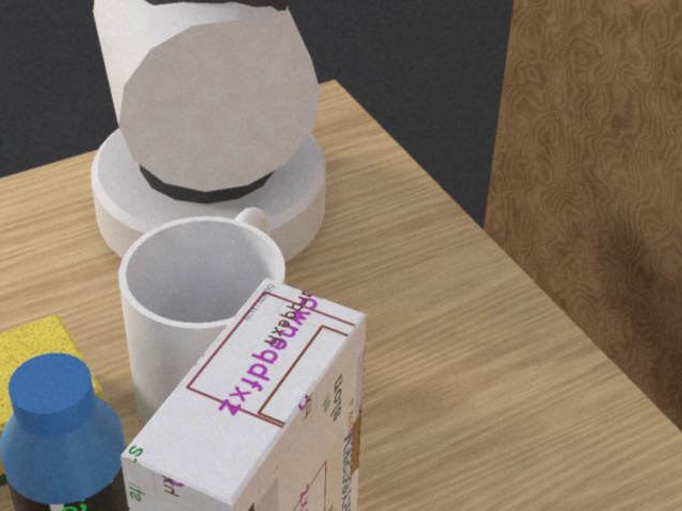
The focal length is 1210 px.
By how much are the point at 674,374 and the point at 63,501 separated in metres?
0.482

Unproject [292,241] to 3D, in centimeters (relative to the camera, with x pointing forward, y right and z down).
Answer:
(63.4, -2.5, -0.8)

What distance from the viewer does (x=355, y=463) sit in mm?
431

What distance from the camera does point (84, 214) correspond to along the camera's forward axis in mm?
671

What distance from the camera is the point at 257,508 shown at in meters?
0.349

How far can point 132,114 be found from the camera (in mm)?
558

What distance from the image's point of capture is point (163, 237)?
54.4cm

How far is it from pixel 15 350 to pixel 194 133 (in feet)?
0.430

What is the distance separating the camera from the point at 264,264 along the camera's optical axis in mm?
547

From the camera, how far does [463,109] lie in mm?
2310

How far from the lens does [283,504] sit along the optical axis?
1.216 ft

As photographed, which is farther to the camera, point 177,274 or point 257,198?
point 257,198

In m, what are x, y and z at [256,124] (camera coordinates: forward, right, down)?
(0.580, -0.041, -0.063)

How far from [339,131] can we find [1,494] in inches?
12.27

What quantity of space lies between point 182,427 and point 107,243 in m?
0.314

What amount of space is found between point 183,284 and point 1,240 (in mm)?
140

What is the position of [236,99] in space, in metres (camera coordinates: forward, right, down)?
(0.568, -0.049, -0.073)

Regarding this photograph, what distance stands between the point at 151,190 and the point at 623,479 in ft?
0.911

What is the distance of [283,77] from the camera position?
56.6cm
